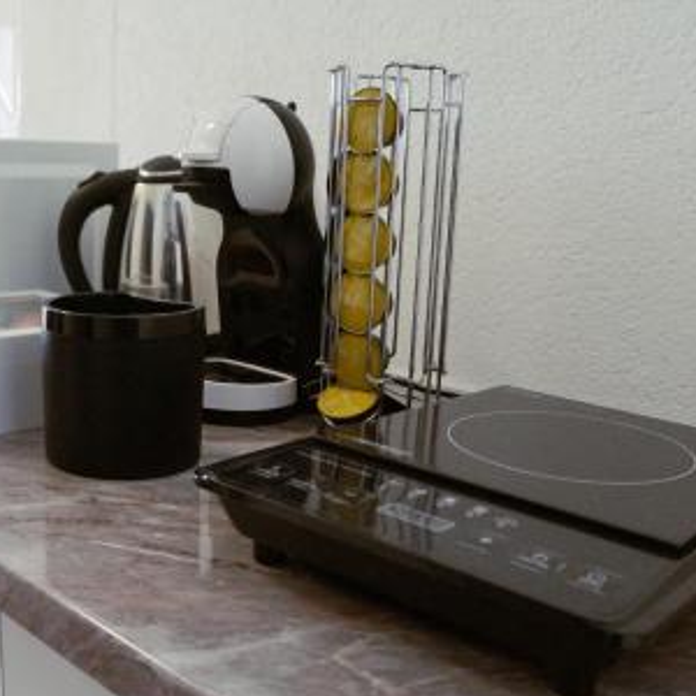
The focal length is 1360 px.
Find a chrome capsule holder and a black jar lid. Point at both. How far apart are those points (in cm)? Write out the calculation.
Chrome capsule holder: pixel (402, 216), depth ≈ 132.7 cm
Black jar lid: pixel (121, 316), depth ≈ 106.6 cm
Gap in the image plane ≈ 27.2 cm
Depth gap = 132.7 - 106.6 = 26.1 cm
Straight-line distance = √(gap in the image plane² + depth gap²) = √(27.2² + 26.1²) = 37.7 cm
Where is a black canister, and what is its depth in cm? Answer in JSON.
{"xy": [121, 386], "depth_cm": 107.6}
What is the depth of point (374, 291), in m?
1.203
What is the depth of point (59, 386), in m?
1.093
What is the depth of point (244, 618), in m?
0.888
